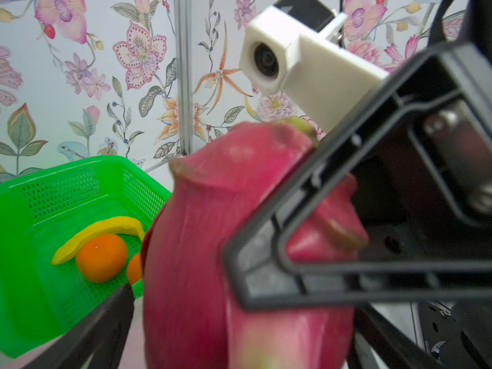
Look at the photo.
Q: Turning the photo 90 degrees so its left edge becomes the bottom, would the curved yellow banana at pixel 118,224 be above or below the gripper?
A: below
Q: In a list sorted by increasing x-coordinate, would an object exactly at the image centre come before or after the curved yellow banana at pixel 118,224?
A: after
